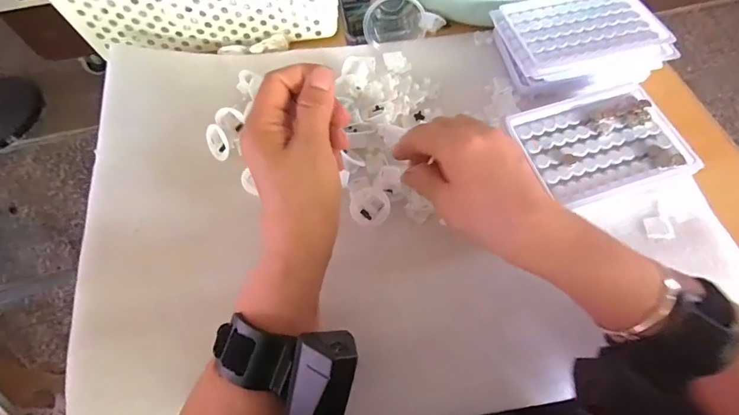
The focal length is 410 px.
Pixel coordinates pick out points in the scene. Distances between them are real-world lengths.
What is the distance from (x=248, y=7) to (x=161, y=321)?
31.7 centimetres

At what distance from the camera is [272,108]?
0.261 meters

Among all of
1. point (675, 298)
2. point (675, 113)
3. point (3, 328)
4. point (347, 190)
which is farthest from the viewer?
point (3, 328)

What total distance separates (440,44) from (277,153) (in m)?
0.284

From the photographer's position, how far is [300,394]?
229 millimetres

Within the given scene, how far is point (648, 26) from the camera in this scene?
15.01 inches

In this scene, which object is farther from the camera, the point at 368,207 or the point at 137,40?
the point at 137,40

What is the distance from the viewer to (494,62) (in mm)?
435

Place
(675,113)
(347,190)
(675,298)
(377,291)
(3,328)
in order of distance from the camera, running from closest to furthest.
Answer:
1. (675,298)
2. (377,291)
3. (347,190)
4. (675,113)
5. (3,328)

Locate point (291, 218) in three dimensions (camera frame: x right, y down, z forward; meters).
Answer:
(-0.047, 0.007, 0.246)

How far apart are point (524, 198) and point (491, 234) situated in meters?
0.029

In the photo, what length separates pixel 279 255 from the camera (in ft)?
0.825

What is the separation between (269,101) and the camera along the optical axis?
0.262 meters

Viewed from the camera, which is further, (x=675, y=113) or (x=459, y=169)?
(x=675, y=113)

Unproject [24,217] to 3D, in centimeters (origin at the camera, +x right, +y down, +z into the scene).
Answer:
(-101.6, 2.9, 121.0)

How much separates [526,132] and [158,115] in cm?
34.2

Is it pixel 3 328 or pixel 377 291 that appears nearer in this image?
pixel 377 291

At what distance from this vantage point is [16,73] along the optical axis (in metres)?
1.379

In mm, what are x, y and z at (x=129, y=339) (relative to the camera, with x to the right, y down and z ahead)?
(-192, 105, 328)

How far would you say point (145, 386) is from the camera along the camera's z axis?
12.75 inches

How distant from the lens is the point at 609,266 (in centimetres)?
23.6

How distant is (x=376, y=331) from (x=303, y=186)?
14.1cm

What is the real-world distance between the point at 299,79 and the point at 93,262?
0.221 metres
